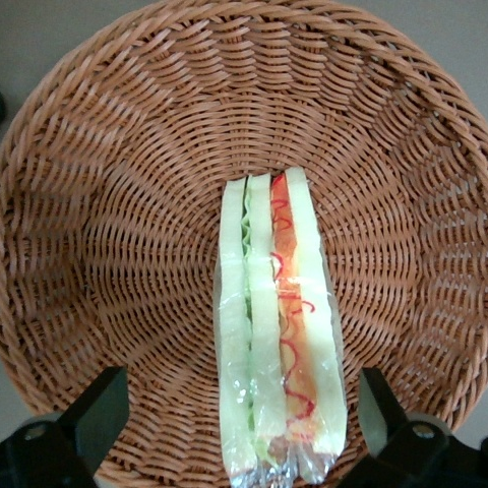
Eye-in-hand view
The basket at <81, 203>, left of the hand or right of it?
left
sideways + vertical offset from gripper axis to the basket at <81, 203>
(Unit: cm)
left by 10.9 cm; up by 6.6 cm
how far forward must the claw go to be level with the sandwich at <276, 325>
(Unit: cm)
approximately 1.1 cm
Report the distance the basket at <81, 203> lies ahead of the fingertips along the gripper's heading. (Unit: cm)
approximately 9.5 cm
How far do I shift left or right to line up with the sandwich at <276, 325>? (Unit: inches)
right by 0.5 in
